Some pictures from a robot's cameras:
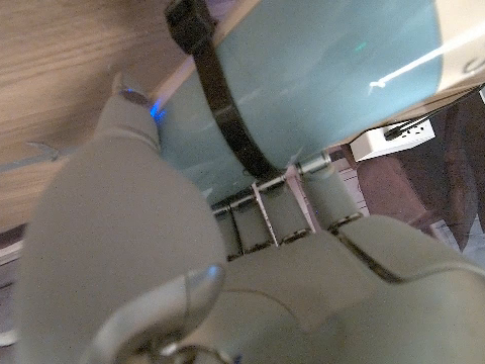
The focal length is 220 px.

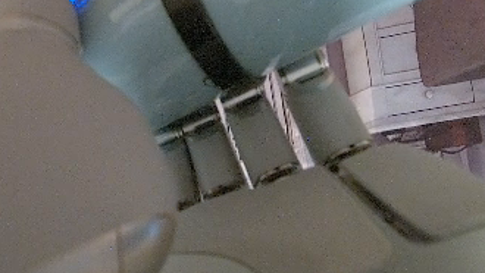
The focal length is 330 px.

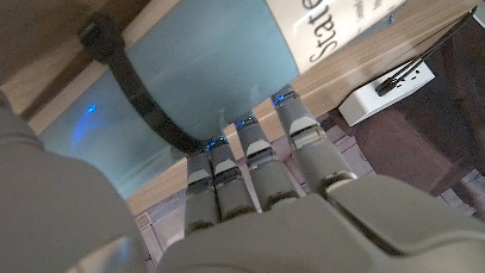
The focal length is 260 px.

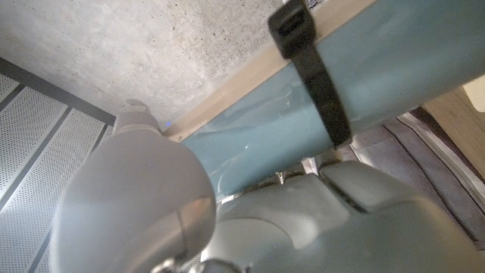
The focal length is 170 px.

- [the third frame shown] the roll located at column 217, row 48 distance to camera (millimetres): 95
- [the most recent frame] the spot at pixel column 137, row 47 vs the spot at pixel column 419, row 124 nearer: spot at pixel column 419, row 124
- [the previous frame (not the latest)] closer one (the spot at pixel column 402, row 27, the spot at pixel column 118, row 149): spot at pixel column 118, row 149
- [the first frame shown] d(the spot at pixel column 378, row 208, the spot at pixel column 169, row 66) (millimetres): 525
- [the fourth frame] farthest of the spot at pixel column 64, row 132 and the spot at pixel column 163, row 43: spot at pixel column 64, row 132
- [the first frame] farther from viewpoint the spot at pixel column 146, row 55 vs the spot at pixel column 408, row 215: spot at pixel column 408, row 215
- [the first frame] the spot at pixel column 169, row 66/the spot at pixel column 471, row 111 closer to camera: spot at pixel column 169, row 66
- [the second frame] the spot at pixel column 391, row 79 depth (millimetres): 532
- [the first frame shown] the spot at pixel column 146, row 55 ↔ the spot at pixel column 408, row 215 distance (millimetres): 598
